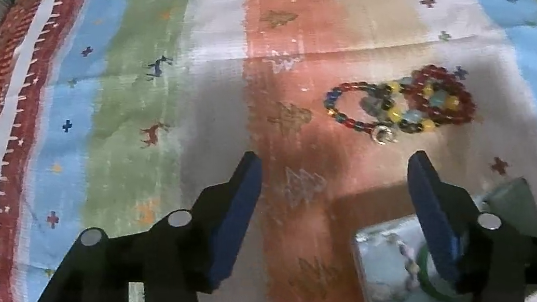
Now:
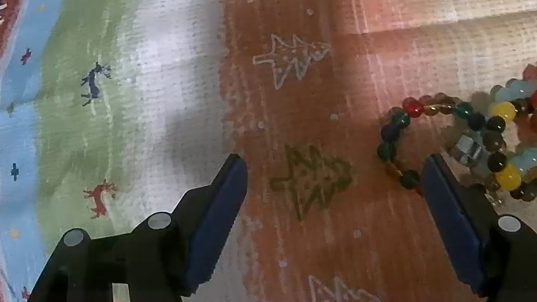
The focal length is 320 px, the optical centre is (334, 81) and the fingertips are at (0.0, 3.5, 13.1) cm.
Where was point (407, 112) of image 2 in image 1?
[342, 88]
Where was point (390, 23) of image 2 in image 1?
[336, 48]
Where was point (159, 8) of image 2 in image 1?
[206, 31]
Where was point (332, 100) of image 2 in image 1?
[303, 81]
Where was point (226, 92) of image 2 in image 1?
[246, 75]
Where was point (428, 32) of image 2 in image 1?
[356, 52]
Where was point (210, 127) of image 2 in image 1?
[234, 93]
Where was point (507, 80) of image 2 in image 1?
[401, 77]
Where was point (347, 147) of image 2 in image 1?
[309, 103]
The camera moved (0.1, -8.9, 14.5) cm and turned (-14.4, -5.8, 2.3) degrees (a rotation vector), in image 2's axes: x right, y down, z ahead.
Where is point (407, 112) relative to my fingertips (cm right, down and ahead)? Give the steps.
Same point in image 1: (342, 88)
Lens distortion: small
Corrected for the turn = (342, 88) rotated by (14.4, 5.8, -2.3) degrees = (374, 5)
Disparity in y = 5 − 112 = -107 px
Pixels from centre = 5 − 81 = -76 px
Depth = (focal length × move down − pixels from centre × move ahead) ÷ disparity = (320 × (-8.9) − (-76) × 14.5) ÷ (-107) = (-2848 − (-1102)) ÷ (-107) = -1746 ÷ (-107) = 16.3 cm
Right of the camera = (x − centre x) × depth ÷ focal length = (407 − 334) × 16.3 ÷ 320 = 3.7 cm
Down from the camera = (y − centre y) × depth ÷ focal length = (112 − 81) × 16.3 ÷ 320 = 1.6 cm
Offset = (right, down, depth) − fingertips = (3.7, 1.6, 16.3) − (0.0, 3.5, 13.1) = (3.7, -1.9, 3.2) cm
Is that point where the fingertips would close? no
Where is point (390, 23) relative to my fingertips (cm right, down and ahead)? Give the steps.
Same point in image 1: (336, 48)
Lens distortion: small
Corrected for the turn = (336, 48) rotated by (14.4, 5.8, -2.3) degrees = (367, -39)
Disparity in y = -39 − 23 = -62 px
Pixels from centre = -39 − 81 = -120 px
Depth = (focal length × move down − pixels from centre × move ahead) ÷ disparity = (320 × (-8.9) − (-120) × 14.5) ÷ (-62) = (-2848 − (-1740)) ÷ (-62) = -1108 ÷ (-62) = 17.9 cm
Right of the camera ≈ 3.3 cm
Down from the camera ≈ -3.3 cm
Offset = (right, down, depth) − fingertips = (3.3, -3.3, 17.9) − (0.0, 3.5, 13.1) = (3.3, -6.8, 4.8) cm
Is that point where the fingertips would close? no
